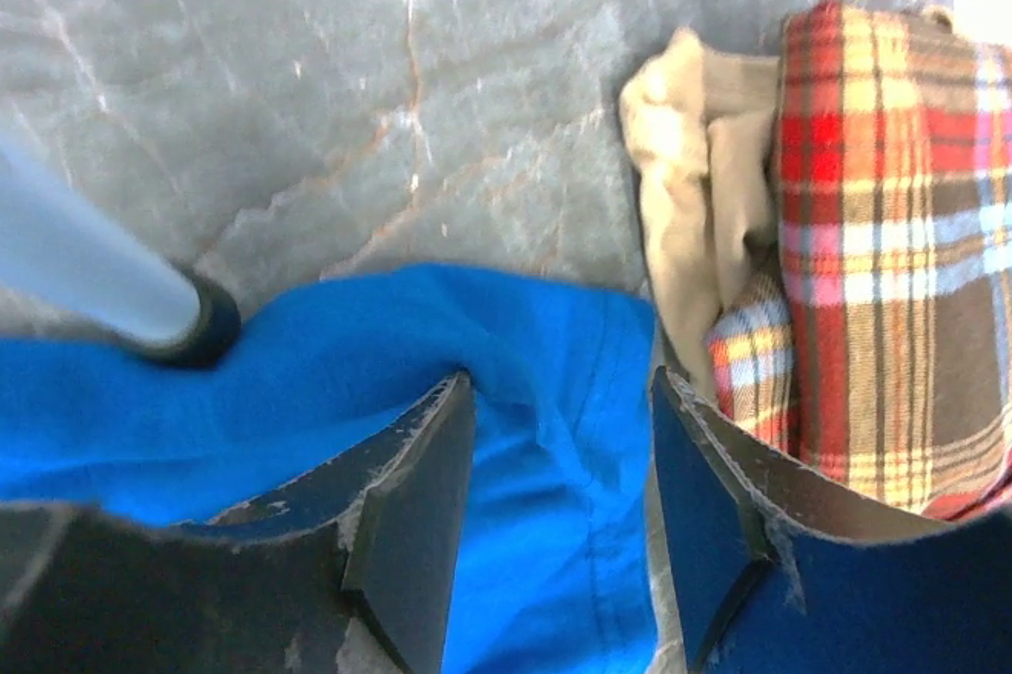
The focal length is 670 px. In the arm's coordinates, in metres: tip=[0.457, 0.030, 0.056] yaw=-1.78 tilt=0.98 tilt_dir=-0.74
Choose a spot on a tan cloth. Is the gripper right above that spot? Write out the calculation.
Tan cloth: pixel (705, 171)
Going straight down, the gripper lands at: (491, 368)
Error right in the picture: about 0.074 m
Error up in the picture: about 0.056 m
Picture right, in the arm's axes = (cos(yaw), sin(yaw)) = (cos(-1.78), sin(-1.78)) = (-0.208, -0.978)
Picture up, in the arm's axes = (-sin(yaw), cos(yaw)) = (0.978, -0.208)
Move = error right * picture right + error up * picture up = 0.074 * (-0.208, -0.978) + 0.056 * (0.978, -0.208) = (0.039, -0.084) m
Target = tip + move = (0.457, 0.030) + (0.039, -0.084) = (0.496, -0.054) m
Distance to move = sqrt(0.039^2 + (-0.084)^2) = 0.093 m
Lined up (within 0.02 m)? 0.093 >= 0.02, so no
